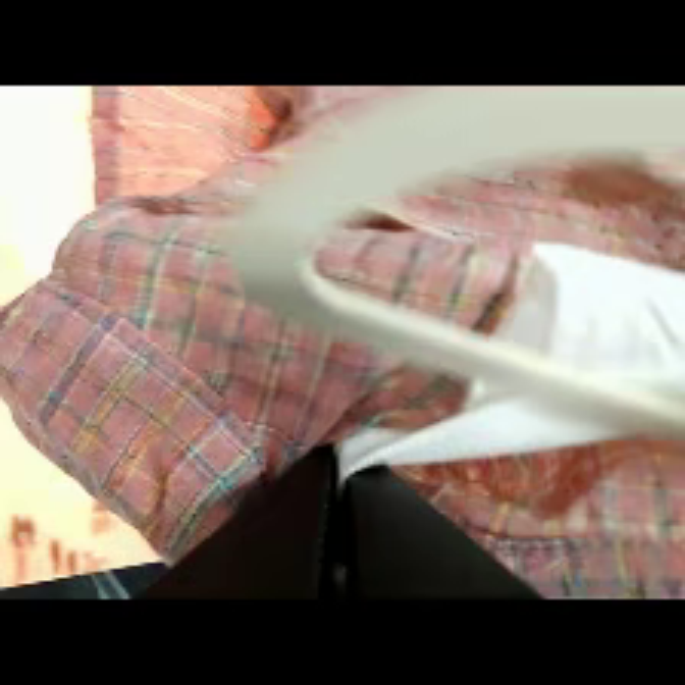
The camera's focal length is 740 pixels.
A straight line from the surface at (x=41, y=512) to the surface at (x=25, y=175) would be 11.8 centimeters long.
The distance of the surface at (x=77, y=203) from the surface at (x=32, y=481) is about 10.0 centimeters.
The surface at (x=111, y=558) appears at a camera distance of 28.1 centimeters.
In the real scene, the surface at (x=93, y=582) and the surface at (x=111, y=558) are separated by 1.1 centimeters, point to point.
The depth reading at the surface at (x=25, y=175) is 24.3 centimeters.
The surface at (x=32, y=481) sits 26.1 centimeters from the camera.
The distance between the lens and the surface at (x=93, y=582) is 27.9 centimeters.
